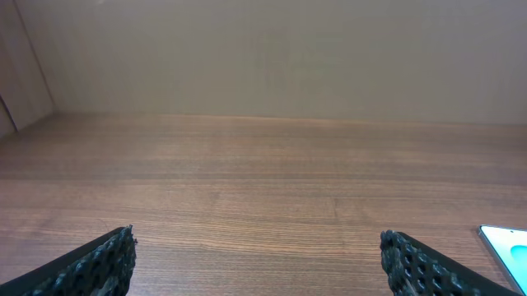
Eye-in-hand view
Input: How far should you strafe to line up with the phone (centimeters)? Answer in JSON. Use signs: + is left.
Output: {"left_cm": -28.1}
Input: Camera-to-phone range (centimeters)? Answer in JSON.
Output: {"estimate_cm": 30.8}
